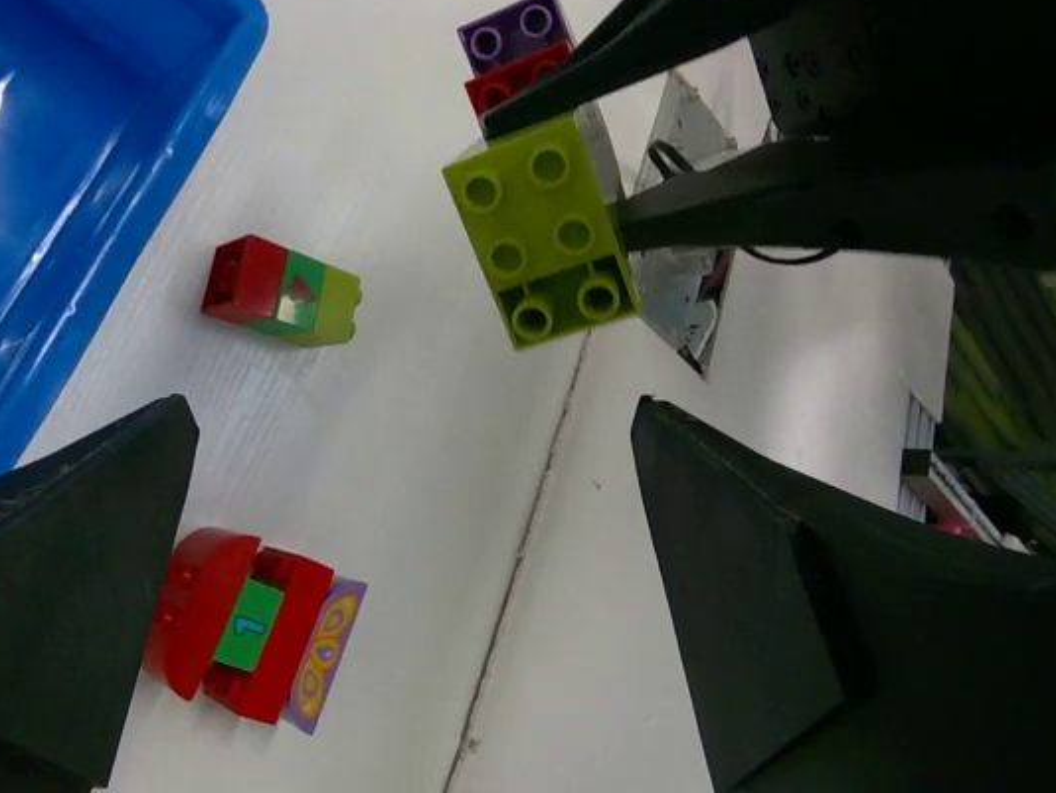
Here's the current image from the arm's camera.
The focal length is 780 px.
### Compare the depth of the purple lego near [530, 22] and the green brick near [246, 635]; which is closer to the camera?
The purple lego

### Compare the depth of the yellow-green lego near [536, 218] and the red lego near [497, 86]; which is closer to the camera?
The yellow-green lego

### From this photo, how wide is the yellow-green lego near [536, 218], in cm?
About 3.1 centimetres

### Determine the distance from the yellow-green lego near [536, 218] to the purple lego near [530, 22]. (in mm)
About 88 millimetres

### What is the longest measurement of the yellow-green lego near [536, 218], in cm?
About 4.6 centimetres

